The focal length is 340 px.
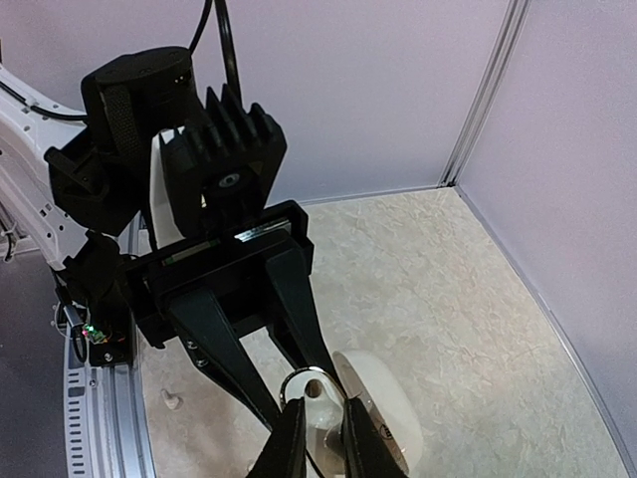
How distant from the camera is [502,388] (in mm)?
450

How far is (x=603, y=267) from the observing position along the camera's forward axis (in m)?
0.451

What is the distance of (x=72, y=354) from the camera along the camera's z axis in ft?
1.297

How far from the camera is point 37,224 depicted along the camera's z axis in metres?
0.290

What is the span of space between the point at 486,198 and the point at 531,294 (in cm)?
24.9

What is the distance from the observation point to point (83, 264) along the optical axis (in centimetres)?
33.8

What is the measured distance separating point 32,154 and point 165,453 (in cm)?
36.8

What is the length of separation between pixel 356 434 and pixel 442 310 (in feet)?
1.696

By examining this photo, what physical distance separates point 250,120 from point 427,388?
1.544 feet

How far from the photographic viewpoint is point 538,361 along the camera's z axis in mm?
485

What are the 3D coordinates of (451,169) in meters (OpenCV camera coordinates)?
(0.330, -0.171, 0.798)

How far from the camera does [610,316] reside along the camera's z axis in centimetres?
43.8

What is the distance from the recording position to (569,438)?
0.387 meters

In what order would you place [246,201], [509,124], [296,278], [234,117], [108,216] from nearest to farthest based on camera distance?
1. [234,117]
2. [246,201]
3. [296,278]
4. [108,216]
5. [509,124]

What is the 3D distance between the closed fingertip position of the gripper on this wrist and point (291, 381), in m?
0.024

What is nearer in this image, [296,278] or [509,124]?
[296,278]

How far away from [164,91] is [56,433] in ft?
1.551

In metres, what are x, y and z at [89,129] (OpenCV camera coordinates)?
(-0.183, -0.085, 0.217)

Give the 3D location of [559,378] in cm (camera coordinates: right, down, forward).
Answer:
(42.7, 25.1, 46.3)

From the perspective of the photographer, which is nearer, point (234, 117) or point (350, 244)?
point (234, 117)

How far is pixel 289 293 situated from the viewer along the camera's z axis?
0.145 metres

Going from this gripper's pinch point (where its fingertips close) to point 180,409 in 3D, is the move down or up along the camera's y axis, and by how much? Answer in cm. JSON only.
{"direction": "down", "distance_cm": 17.3}

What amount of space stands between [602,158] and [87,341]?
2.859 feet

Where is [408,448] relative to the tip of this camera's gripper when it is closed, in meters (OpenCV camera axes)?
(0.028, 0.017, 0.001)

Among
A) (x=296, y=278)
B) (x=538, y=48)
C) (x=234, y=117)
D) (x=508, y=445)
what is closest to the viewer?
(x=234, y=117)

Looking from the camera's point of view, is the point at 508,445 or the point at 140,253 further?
the point at 140,253

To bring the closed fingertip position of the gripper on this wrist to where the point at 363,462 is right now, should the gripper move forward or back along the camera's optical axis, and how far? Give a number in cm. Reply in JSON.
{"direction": "back", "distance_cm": 3.3}
